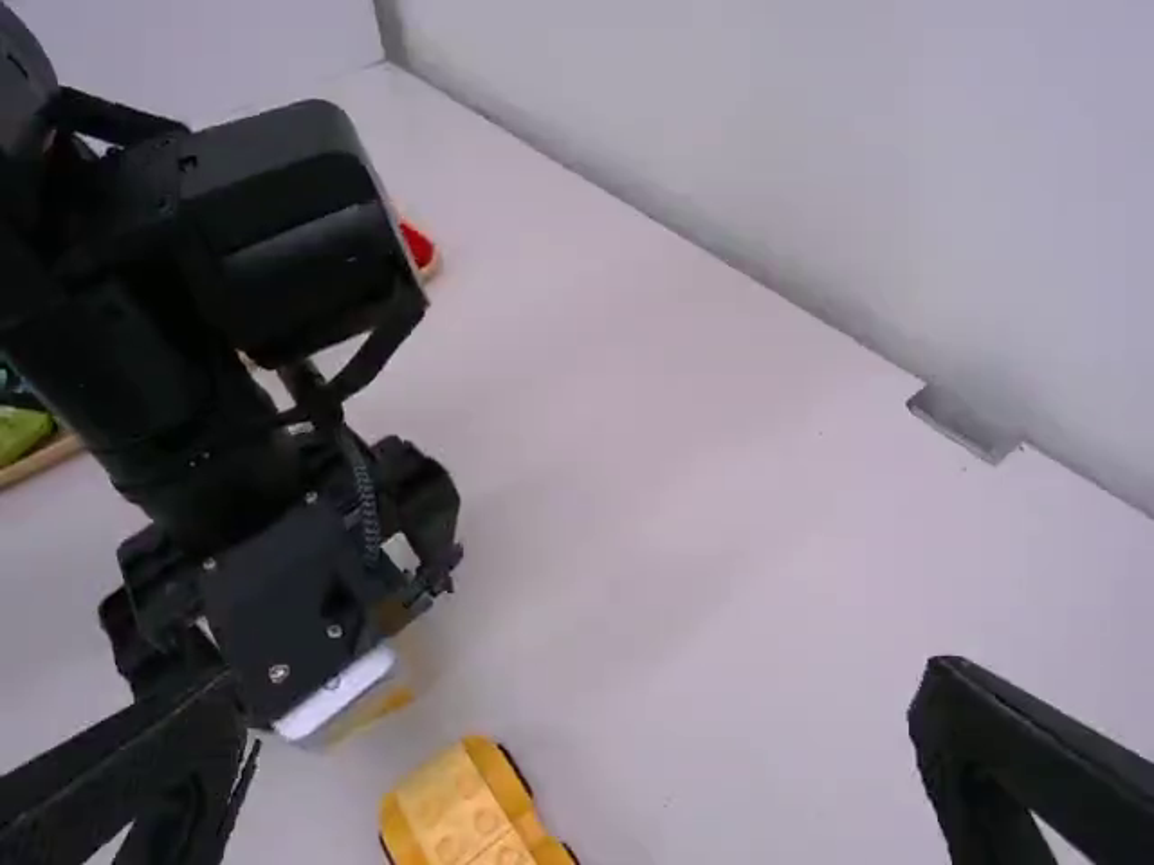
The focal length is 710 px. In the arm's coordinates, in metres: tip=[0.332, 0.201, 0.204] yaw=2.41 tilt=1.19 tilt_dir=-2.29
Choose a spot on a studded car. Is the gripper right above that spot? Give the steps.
Studded car: pixel (473, 810)
Going straight down, the gripper lands: below the picture
Offset right in the picture ~ -0.048 m
Offset up in the picture ~ 0.039 m
Picture right, in the arm's axes = (cos(yaw), sin(yaw)) = (cos(2.41), sin(2.41)) = (-0.744, 0.668)
Picture up, in the arm's axes = (-sin(yaw), cos(yaw)) = (-0.668, -0.744)
Move = offset right * picture right + offset up * picture up = -0.048 * (-0.744, 0.668) + 0.039 * (-0.668, -0.744) = (0.010, -0.061) m
Goal = tip + move = (0.332, 0.201) + (0.010, -0.061) = (0.342, 0.140) m
Length of the move = sqrt(0.010**2 + (-0.061)**2) = 0.062 m
Lined up (within 0.02 m)? 0.062 >= 0.02, so no
